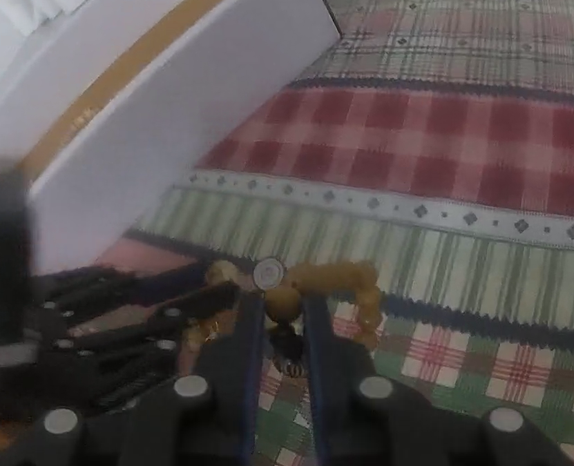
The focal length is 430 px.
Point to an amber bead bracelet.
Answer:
(360, 283)

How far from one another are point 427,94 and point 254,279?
0.626 feet

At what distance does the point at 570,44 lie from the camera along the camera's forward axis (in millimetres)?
255

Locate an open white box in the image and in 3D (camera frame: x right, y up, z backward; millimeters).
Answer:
(163, 101), at (-98, 103, -312)

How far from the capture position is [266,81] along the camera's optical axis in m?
0.353

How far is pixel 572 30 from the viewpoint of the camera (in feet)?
0.845

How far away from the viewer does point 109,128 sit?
302mm

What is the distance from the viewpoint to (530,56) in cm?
26.8

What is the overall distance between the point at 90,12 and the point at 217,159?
0.326 metres

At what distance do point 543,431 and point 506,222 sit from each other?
0.129 meters

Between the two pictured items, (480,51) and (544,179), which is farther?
(480,51)

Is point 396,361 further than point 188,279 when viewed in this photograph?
No

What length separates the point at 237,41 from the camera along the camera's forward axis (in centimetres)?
30.9

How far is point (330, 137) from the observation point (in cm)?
32.2

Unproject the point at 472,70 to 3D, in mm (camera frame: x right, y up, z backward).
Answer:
(145, 123, -288)

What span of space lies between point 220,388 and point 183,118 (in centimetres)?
28.8

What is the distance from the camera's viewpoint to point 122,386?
0.555ft

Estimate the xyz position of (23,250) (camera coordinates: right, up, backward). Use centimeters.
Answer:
(-10.1, -0.9, -14.0)

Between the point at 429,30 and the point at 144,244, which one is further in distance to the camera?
the point at 144,244
